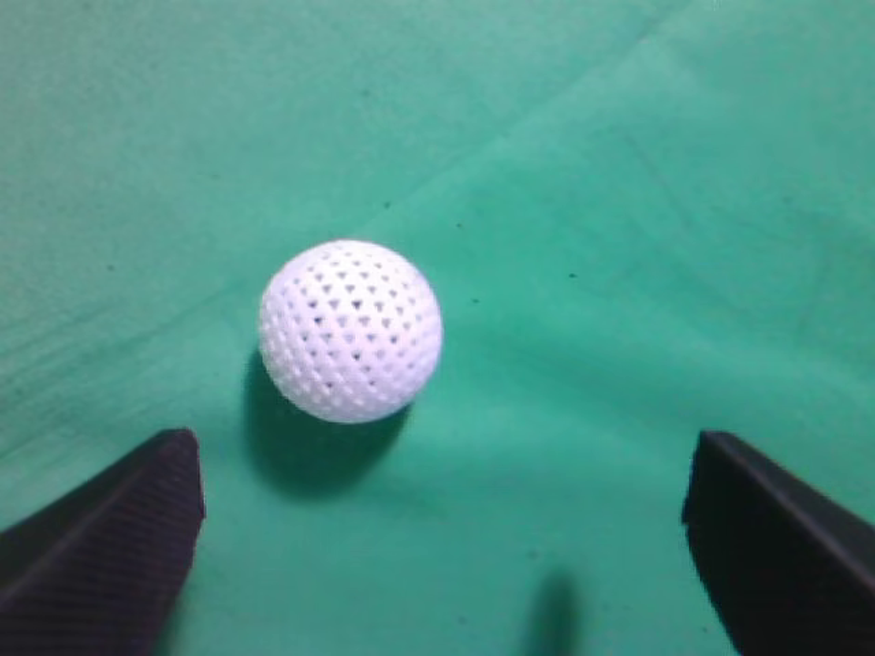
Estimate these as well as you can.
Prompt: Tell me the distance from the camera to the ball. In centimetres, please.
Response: ~12.9 cm

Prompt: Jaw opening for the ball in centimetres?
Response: ~3.8 cm

